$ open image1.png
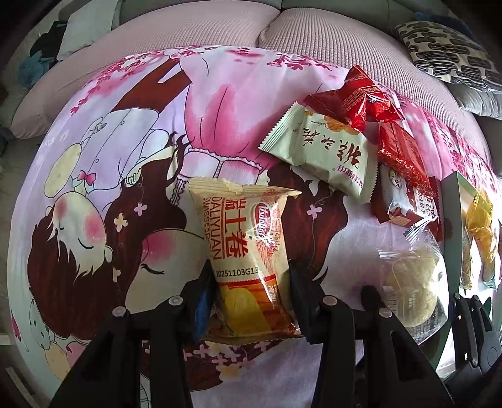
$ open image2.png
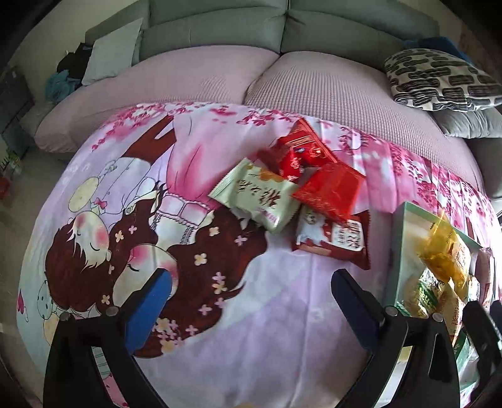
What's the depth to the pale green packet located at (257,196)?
18.6 centimeters.

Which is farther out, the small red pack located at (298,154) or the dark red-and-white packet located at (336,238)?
The small red pack.

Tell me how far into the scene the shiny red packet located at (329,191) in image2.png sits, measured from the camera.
17.5 centimeters.

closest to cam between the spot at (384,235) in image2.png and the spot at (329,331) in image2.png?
The spot at (329,331) in image2.png.

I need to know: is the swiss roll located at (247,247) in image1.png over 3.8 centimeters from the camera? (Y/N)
Y.

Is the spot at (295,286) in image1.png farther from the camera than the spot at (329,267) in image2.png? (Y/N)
N.

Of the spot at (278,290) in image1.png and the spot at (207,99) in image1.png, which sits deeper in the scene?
The spot at (207,99) in image1.png.

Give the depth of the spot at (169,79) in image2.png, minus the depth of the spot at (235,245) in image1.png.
31.7 centimeters.

